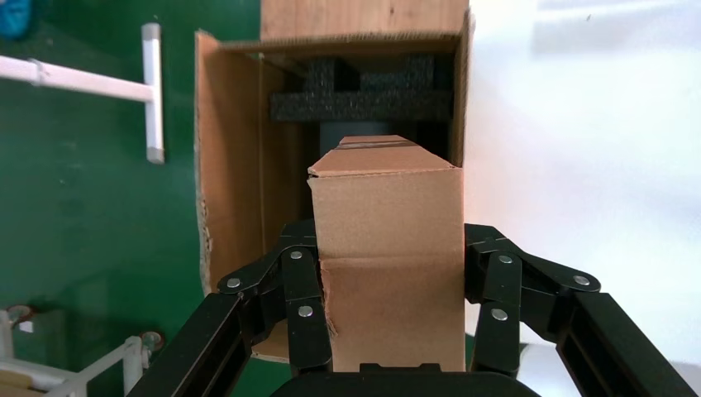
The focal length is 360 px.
Please tell me the depth of the point at (633, 308) as seen from the camera. Answer in centimeters.
=> about 46.9 centimeters
